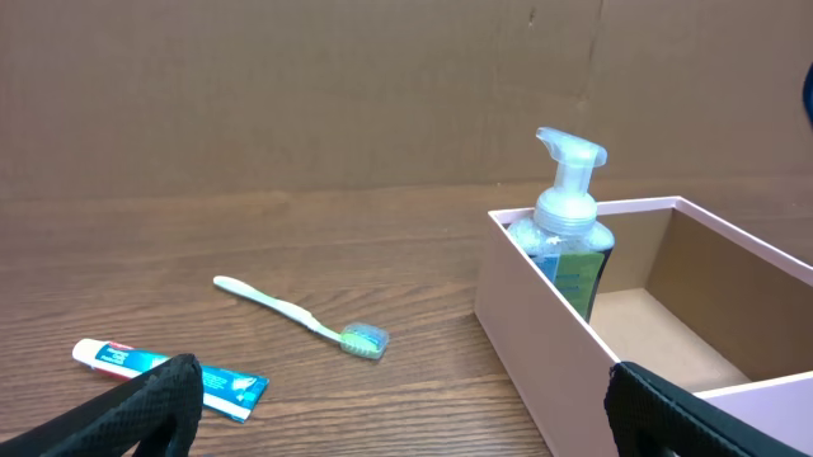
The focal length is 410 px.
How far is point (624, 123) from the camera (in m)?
0.644
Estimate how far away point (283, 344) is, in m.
0.337
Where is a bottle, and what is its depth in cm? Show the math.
Pixel: (560, 235)
Edges: (534, 214), (614, 238)
Span in pixels = √((614 − 534)² + (238 − 214)²) = 84 px
Real span ≈ 6.5 cm
Depth = focal length × real span ÷ span in pixels = 410 × 6.5 ÷ 84 = 31.7 cm
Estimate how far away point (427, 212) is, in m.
0.556
